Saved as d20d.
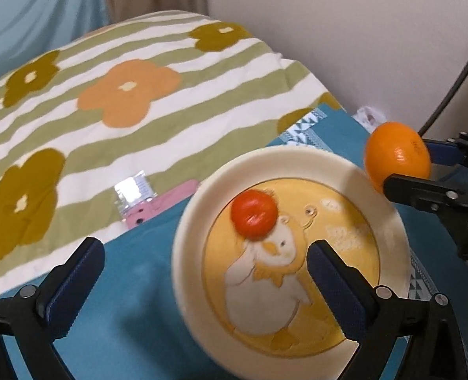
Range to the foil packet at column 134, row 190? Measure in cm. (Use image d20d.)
The camera sees the foil packet at column 134, row 190 at a depth of 42.5 cm.
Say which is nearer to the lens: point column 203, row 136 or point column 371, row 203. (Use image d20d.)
Between point column 203, row 136 and point column 371, row 203, the one closer to the camera is point column 371, row 203.
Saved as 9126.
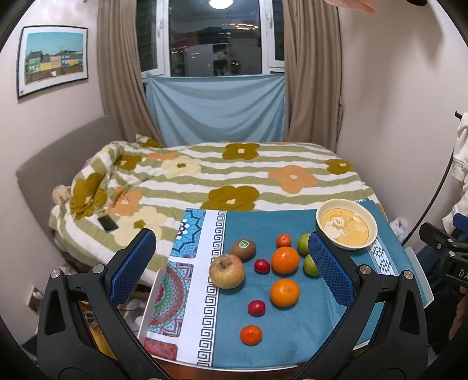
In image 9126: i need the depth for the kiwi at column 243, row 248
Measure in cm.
As far as I can tell, the kiwi at column 243, row 248 is 37.8 cm from the camera.
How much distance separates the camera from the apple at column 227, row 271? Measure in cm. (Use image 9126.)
The camera is separated from the apple at column 227, row 271 by 30.5 cm.
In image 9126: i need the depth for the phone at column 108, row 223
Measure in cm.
Measured from the camera, the phone at column 108, row 223 is 71.4 cm away.
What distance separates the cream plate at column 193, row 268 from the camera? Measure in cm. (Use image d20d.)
The distance between the lens and the cream plate at column 193, row 268 is 16.8 cm.
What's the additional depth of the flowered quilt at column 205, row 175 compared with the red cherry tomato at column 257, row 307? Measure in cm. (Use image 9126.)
Along the optical axis, the flowered quilt at column 205, row 175 is offset behind the red cherry tomato at column 257, row 307 by 81.6 cm.
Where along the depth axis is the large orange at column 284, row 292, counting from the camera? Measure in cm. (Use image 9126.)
From where the picture was taken, the large orange at column 284, row 292 is about 27.1 cm away.
